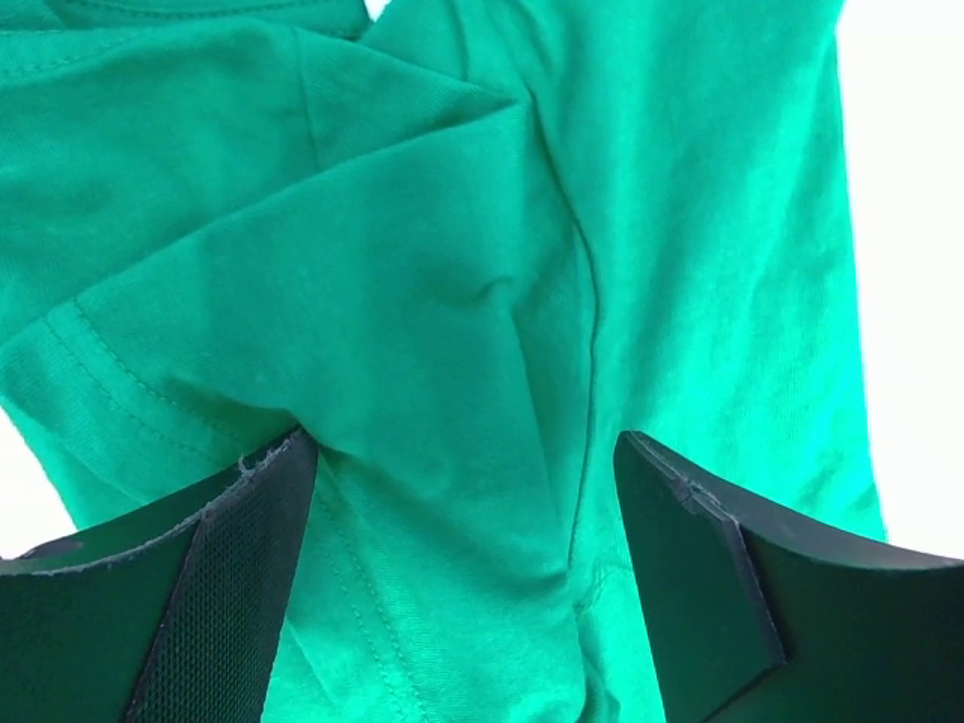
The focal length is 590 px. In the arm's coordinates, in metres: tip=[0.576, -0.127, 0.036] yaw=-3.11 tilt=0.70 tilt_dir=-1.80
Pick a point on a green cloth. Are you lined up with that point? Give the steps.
Green cloth: pixel (470, 240)
Where the gripper would land if lowered vertically: (469, 436)
Gap right in the picture: about 0.001 m
Gap up in the picture: about 0.049 m
Picture right, in the arm's axes = (cos(yaw), sin(yaw)) = (cos(-3.11), sin(-3.11)) = (-1.000, -0.032)
Picture up, in the arm's axes = (-sin(yaw), cos(yaw)) = (0.032, -1.000)
Move = gap right * picture right + gap up * picture up = 0.001 * (-1.000, -0.032) + 0.049 * (0.032, -1.000) = (0.001, -0.049) m
Goal = tip + move = (0.576, -0.127) + (0.001, -0.049) = (0.577, -0.176) m
Length of the move = sqrt(0.001^2 + (-0.049)^2) = 0.049 m
Lined up (within 0.02 m)? 0.049 >= 0.02, so no
